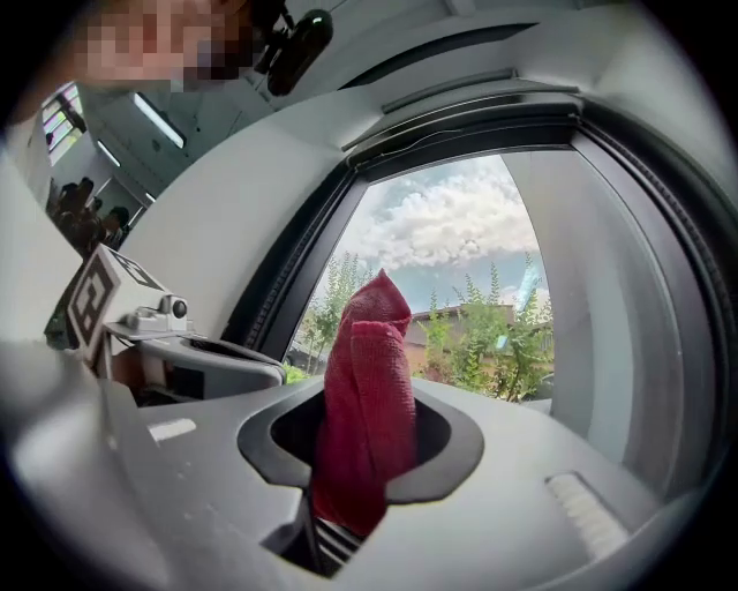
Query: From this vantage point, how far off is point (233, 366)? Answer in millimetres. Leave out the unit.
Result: 90
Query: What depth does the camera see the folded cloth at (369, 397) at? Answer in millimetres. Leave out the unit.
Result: 69
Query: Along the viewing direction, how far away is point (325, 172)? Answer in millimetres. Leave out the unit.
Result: 462
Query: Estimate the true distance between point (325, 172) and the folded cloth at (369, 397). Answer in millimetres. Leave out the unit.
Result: 584
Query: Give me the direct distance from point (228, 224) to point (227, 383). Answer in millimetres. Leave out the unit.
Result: 321
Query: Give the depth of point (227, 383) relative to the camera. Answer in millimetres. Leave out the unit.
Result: 85
